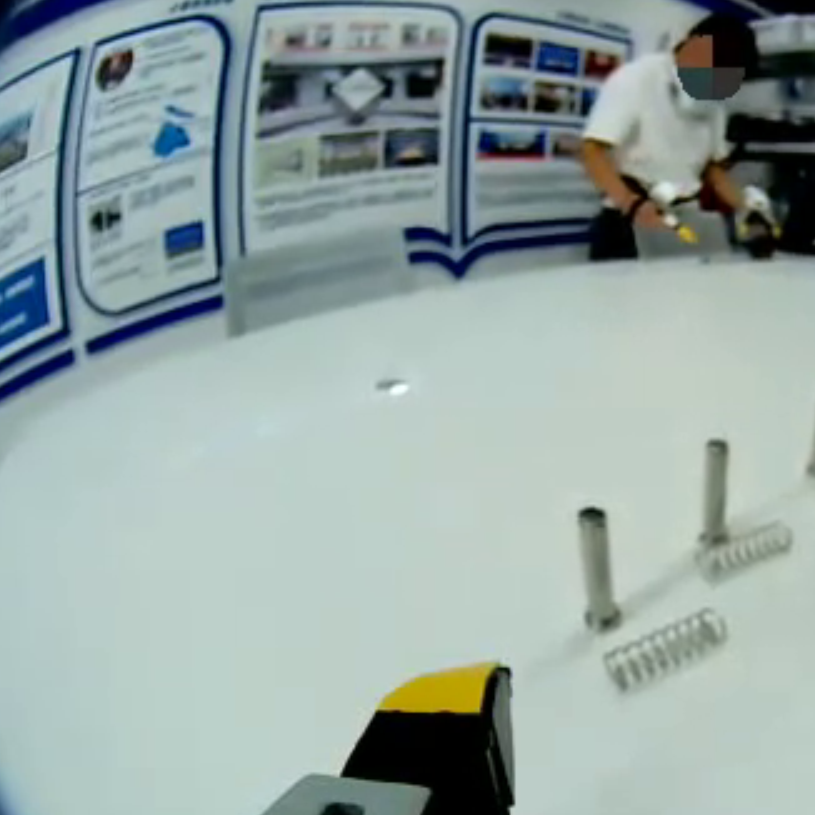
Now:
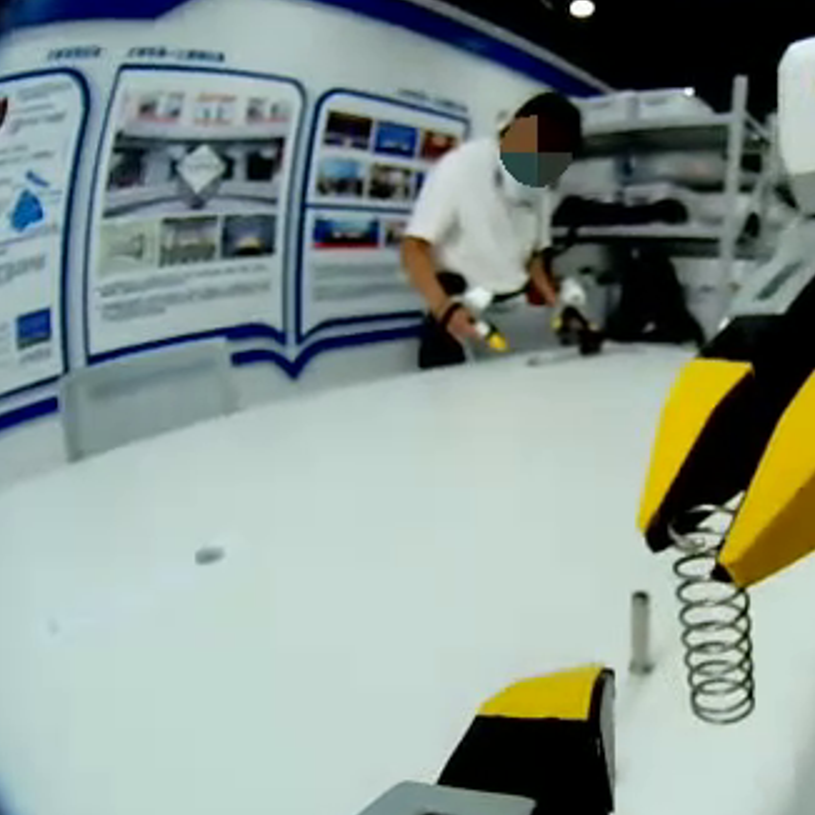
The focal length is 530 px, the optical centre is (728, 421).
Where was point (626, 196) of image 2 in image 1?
[793, 115]
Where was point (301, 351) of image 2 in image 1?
[466, 252]
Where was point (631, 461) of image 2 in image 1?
[805, 336]
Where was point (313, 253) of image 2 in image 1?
[478, 163]
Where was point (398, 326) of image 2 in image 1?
[565, 231]
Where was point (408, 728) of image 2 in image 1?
[589, 503]
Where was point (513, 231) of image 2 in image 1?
[689, 140]
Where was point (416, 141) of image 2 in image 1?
[579, 60]
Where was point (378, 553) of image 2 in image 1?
[566, 382]
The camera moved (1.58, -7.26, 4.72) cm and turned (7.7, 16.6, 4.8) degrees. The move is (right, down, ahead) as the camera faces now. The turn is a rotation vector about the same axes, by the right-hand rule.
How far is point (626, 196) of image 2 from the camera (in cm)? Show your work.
Same point in image 1: (793, 115)
Lens distortion: too large to triangulate
Estimated depth ≈ 242.1 cm
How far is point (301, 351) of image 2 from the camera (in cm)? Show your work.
Same point in image 1: (466, 252)
Lens distortion: too large to triangulate
Estimated depth ≈ 171.2 cm
